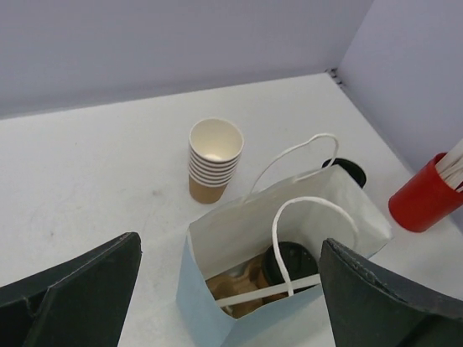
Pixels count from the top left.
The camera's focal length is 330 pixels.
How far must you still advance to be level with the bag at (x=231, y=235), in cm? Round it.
16 centimetres
